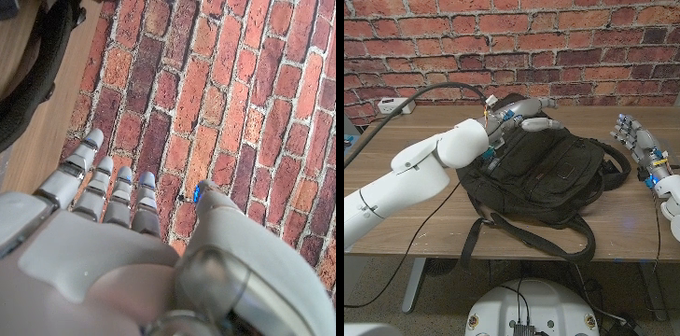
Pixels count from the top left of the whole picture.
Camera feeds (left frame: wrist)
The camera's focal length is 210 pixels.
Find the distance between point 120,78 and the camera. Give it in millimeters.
536mm

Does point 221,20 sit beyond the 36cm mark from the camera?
Yes

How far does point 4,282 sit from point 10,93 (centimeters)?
20.3cm

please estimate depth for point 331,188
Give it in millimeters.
705mm

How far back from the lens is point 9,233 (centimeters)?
5.5cm

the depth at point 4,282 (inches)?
1.7in

